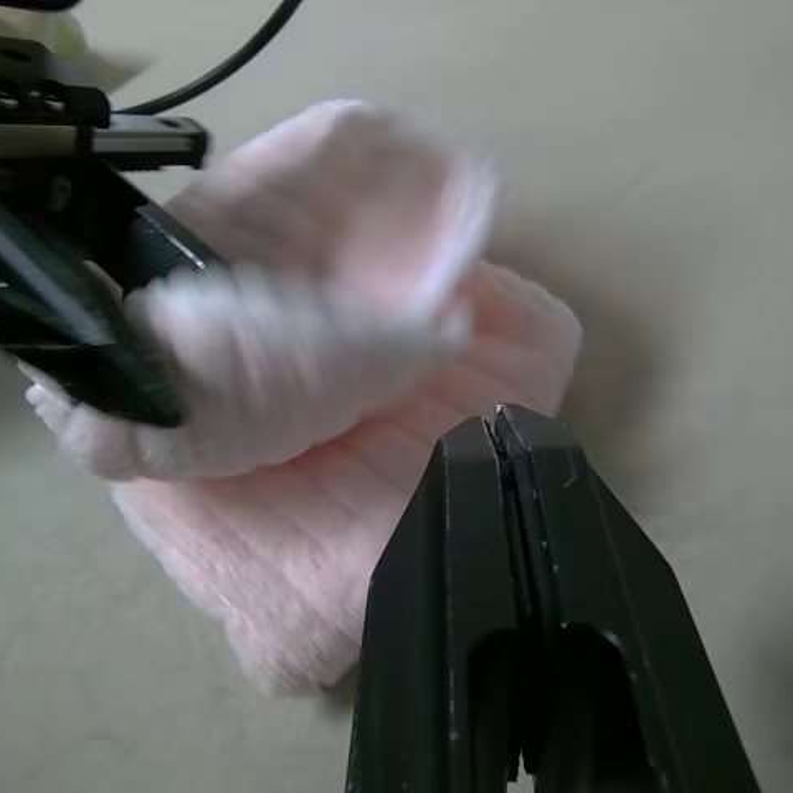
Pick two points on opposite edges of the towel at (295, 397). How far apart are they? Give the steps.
Real size ≈ 12.5 cm
Endpoints: (153, 554), (493, 180)
Size in the image = √((493 − 153)² + (554 − 180)²) = 505 px
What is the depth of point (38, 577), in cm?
20.2
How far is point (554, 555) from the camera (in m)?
0.06
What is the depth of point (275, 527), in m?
0.14
